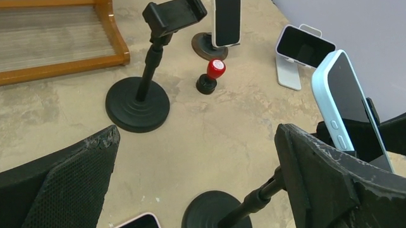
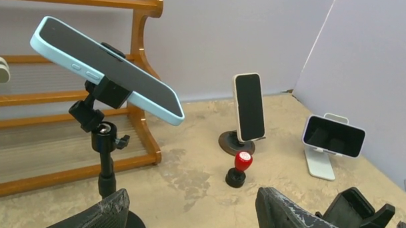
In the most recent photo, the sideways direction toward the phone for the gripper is left.
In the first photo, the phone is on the right.
